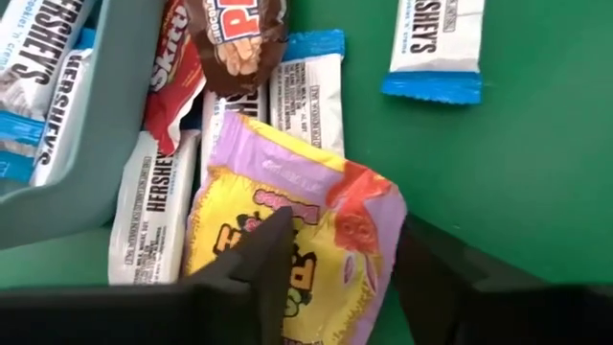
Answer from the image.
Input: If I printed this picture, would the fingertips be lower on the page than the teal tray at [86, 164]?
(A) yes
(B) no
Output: A
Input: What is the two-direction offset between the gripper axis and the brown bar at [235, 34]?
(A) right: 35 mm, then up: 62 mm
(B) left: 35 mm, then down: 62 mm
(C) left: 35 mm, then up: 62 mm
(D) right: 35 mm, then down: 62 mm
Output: C
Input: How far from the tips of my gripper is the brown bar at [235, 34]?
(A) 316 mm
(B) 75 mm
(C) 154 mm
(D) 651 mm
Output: B
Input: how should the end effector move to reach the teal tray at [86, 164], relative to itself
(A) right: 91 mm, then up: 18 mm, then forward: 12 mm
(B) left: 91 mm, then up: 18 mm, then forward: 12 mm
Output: B
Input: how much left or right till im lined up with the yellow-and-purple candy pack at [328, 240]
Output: Left: 3 mm
